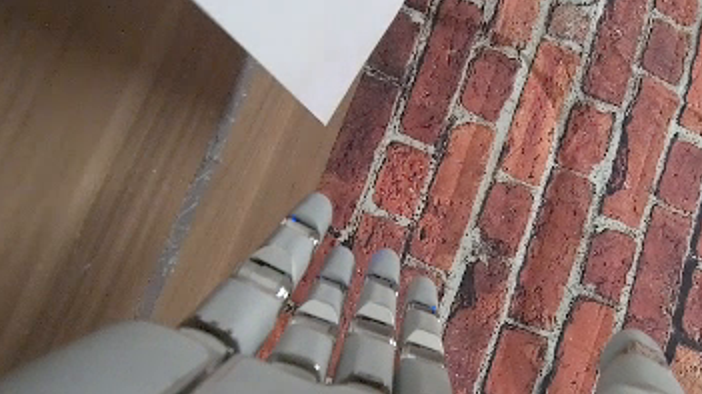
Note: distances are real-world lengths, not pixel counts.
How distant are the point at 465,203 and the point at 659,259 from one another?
0.25 meters

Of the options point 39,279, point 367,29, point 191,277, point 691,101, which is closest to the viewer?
point 39,279

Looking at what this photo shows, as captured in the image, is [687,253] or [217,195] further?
[687,253]

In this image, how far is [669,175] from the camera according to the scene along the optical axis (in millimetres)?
524

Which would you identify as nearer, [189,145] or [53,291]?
[53,291]

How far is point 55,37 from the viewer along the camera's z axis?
0.17 meters

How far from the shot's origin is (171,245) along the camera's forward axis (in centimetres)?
27.5

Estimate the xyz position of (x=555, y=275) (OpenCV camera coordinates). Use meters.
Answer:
(0.251, 0.087, 0.508)

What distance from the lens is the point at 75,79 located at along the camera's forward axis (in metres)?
0.18

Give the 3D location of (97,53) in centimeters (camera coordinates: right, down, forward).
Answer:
(-8.8, -4.5, 18.8)

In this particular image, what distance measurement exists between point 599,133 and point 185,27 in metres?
0.50

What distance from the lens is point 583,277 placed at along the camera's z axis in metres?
0.50

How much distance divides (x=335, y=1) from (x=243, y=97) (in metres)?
0.14

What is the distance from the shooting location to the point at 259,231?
0.40m

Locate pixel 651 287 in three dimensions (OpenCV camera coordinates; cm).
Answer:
(37.2, 10.0, 49.0)

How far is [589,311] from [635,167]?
0.602ft

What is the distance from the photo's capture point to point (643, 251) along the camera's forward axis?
50.2 cm

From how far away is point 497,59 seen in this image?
0.58 meters

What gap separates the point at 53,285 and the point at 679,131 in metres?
0.65

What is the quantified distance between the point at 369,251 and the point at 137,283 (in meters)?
0.30

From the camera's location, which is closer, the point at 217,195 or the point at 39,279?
the point at 39,279

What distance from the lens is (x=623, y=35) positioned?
0.58m

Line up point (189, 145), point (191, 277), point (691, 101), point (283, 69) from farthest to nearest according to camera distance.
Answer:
point (691, 101)
point (191, 277)
point (189, 145)
point (283, 69)
